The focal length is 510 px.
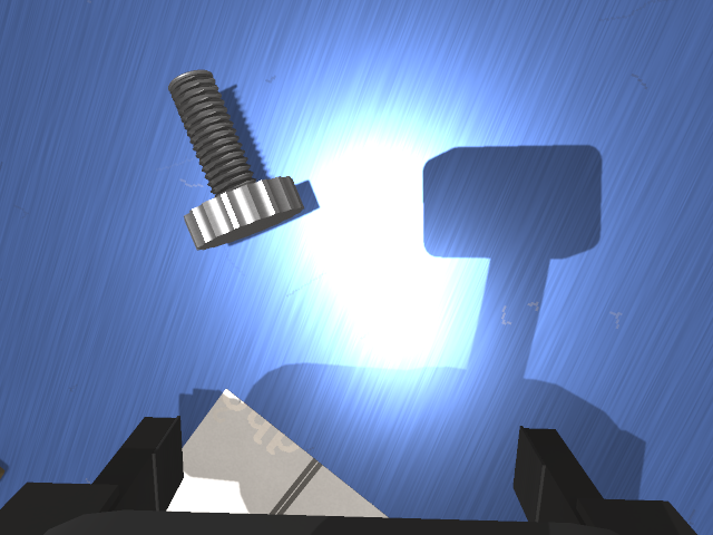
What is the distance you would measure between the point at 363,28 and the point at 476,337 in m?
0.087

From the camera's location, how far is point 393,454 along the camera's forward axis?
0.478ft

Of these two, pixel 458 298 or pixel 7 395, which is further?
pixel 7 395

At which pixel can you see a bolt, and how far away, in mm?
(226, 169), 125 mm

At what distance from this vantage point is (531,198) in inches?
5.25

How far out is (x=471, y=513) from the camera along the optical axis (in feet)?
0.473

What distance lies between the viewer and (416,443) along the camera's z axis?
14.4cm

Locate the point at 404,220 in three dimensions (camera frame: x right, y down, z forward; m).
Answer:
(0.013, -0.013, 0.139)

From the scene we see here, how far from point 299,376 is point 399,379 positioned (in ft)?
0.094

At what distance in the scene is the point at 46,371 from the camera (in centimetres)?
15.9

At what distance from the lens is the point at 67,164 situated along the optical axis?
15.1cm

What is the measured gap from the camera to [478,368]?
14.0 cm

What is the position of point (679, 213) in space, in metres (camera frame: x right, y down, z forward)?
(0.081, -0.014, 0.129)

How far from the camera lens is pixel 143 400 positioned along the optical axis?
15.5 centimetres

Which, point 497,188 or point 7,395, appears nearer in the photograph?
point 497,188

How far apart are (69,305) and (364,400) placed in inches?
3.69

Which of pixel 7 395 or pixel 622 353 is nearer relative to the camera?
pixel 622 353
